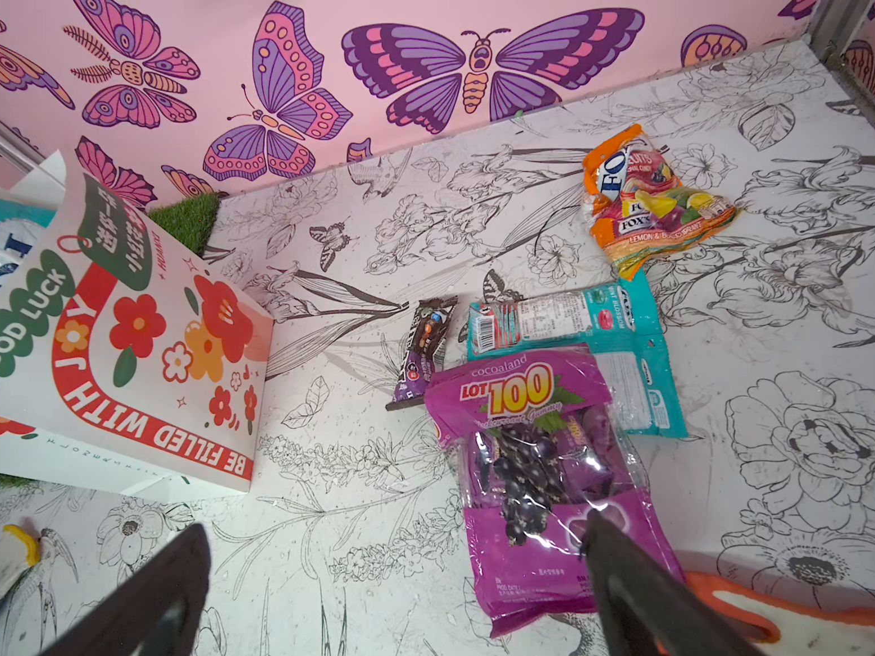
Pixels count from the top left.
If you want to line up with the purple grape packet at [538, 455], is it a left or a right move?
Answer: Right.
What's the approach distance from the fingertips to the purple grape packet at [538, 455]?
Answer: Approximately 12.5 centimetres.
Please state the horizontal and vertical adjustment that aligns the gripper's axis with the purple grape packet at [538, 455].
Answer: Right by 9.1 centimetres, down by 9.0 centimetres.
